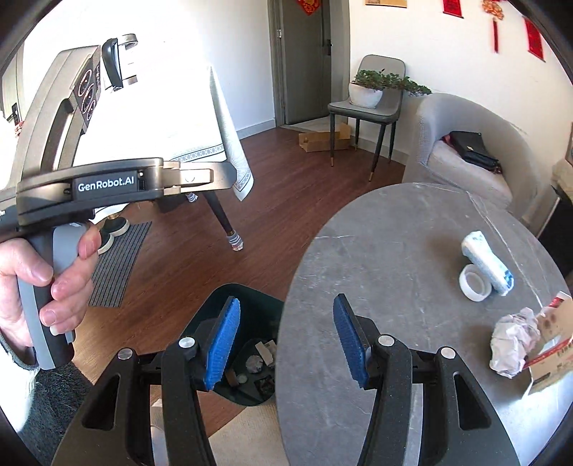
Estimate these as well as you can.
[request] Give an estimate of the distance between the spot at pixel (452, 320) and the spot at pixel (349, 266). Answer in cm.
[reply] 11.1 cm
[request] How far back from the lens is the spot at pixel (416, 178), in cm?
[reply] 89.7 cm
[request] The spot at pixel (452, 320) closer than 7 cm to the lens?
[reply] no
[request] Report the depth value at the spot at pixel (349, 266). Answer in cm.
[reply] 19.2 cm
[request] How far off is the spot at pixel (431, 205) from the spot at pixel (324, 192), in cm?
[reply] 96.7 cm
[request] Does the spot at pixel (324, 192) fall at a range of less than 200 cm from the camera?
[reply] yes
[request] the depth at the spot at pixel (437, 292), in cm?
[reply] 16.3 cm
